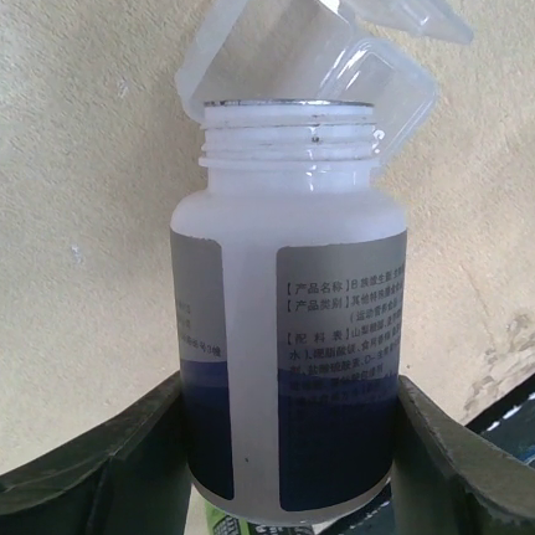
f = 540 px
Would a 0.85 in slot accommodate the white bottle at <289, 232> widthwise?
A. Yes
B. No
B
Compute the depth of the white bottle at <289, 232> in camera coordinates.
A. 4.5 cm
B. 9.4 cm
B
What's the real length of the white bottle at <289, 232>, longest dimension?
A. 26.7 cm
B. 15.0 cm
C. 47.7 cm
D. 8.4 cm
D
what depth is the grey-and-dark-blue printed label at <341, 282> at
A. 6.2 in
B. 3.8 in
B
